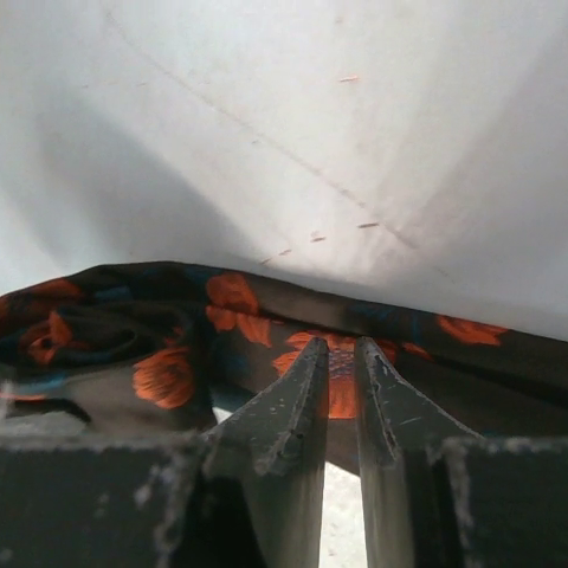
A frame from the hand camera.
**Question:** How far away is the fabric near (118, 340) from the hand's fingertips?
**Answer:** It measures 3.2 inches.

